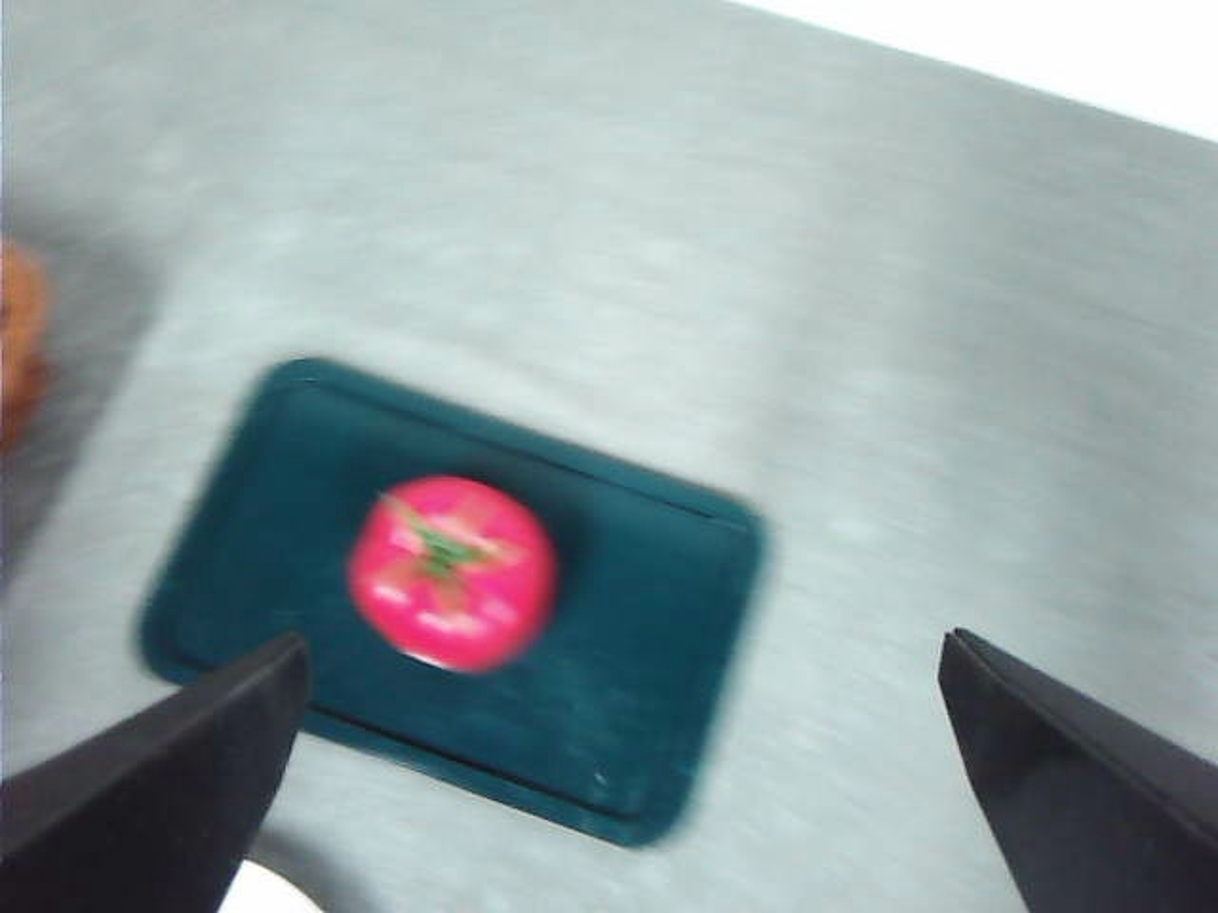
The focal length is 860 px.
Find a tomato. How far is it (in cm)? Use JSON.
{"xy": [450, 569], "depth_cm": 33.9}
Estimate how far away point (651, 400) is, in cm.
43.1
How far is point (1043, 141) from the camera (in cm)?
47.4
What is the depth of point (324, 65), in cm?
47.1
